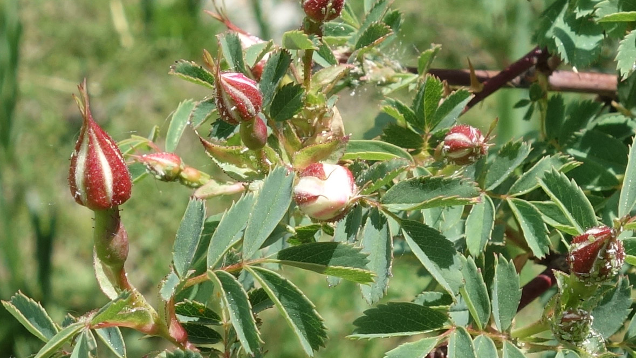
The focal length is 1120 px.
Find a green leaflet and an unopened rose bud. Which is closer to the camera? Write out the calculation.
Green leaflet: at (398, 321), depth: about 19.5 cm
Unopened rose bud: at (97, 165), depth: about 17.0 cm
Compare the depths: 17.0 < 19.5
Closer to the camera: unopened rose bud
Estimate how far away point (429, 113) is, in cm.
21.0
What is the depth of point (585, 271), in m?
0.177
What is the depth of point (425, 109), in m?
0.210
